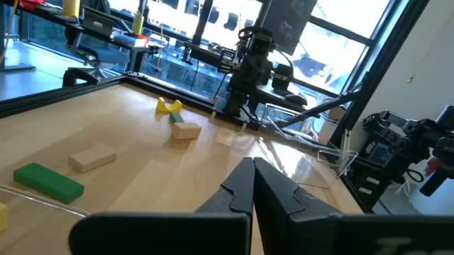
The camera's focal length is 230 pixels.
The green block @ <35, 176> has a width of 0.030 metres.
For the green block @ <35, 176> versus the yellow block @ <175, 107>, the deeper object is the yellow block.
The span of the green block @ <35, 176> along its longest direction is 0.081 metres.
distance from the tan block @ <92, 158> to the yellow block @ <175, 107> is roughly 0.331 metres
